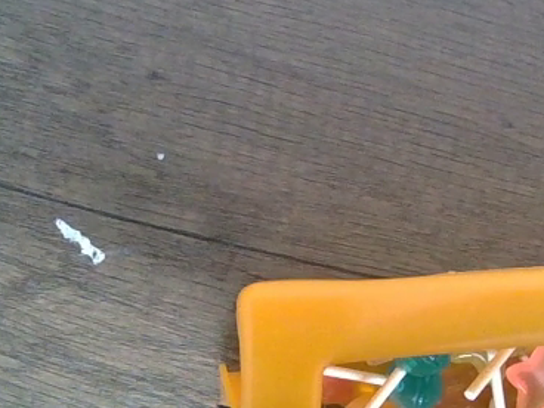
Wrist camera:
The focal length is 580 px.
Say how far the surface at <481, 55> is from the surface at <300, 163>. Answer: The distance is about 5.8 centimeters.
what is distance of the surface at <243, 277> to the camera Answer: I'd say 14.8 centimeters.
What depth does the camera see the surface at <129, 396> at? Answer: Close to 14.4 centimeters.
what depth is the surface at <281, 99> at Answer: The depth is 15.1 centimeters.
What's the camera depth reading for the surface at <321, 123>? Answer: The depth is 15.2 centimeters.
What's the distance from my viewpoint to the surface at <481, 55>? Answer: 15.8 centimeters.
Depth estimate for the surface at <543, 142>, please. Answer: Estimated at 15.9 centimeters.
